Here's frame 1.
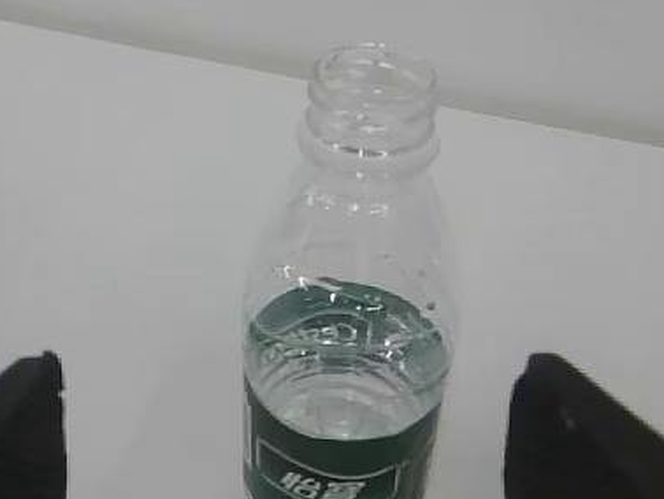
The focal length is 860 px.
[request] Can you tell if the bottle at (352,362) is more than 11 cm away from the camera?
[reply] yes
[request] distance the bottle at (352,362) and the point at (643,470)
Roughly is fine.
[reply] around 14 cm
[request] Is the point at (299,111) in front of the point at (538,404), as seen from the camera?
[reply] no
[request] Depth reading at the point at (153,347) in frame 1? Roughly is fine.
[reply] around 36 cm
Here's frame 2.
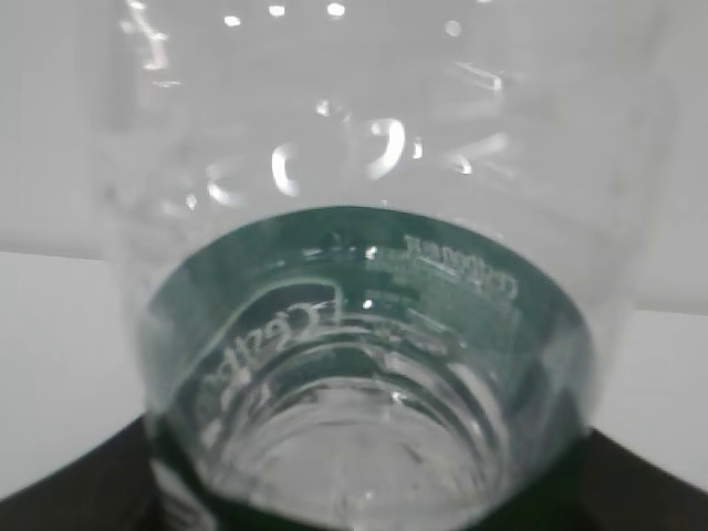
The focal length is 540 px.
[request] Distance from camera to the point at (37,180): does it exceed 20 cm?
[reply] yes
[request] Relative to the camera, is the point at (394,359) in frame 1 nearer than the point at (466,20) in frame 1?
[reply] yes
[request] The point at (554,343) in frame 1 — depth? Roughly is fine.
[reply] around 38 cm
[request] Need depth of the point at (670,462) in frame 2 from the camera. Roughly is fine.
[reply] around 27 cm
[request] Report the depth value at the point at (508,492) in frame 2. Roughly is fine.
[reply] around 9 cm
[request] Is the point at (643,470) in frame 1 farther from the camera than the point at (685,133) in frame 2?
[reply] no
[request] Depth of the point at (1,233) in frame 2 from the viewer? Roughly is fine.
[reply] around 49 cm
